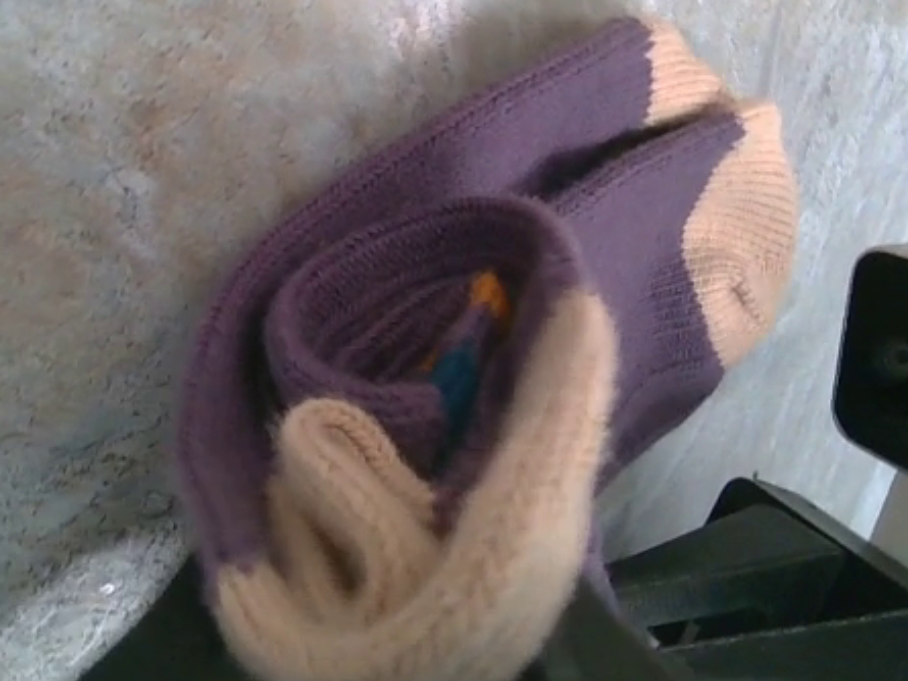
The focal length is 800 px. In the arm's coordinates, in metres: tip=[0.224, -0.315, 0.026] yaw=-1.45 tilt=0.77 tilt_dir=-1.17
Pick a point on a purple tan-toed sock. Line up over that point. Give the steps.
Purple tan-toed sock: at (378, 575)
Spot straight below the gripper: (279, 437)
Error right in the image ≈ -0.017 m (as if seen from straight overhead; perspective puts the point's pixel right of the landing spot)
Error up in the image ≈ 0.009 m (as if seen from straight overhead; perspective puts the point's pixel below the landing spot)
Image right, in the arm's axes = (cos(yaw), sin(yaw)) = (cos(-1.45), sin(-1.45)) = (0.121, -0.993)
Image up, in the arm's axes = (-sin(yaw), cos(yaw)) = (0.993, 0.121)
Move = error right × image right + error up × image up = -0.017 × (0.121, -0.993) + 0.009 × (0.993, 0.121) = (0.007, 0.018) m
New position = tip + move = (0.224, -0.315) + (0.007, 0.018) = (0.231, -0.297) m
Distance to move = √(0.007² + 0.018²) = 0.019 m
Lined up to begin with (within 0.02 m)? 0.019 < 0.02, so yes
